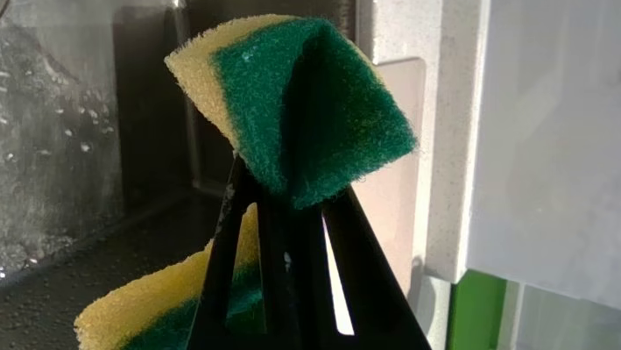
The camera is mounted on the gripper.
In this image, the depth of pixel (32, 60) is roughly 0.465 m.
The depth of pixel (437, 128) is 0.680 m.
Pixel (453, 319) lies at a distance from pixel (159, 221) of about 0.514 m.
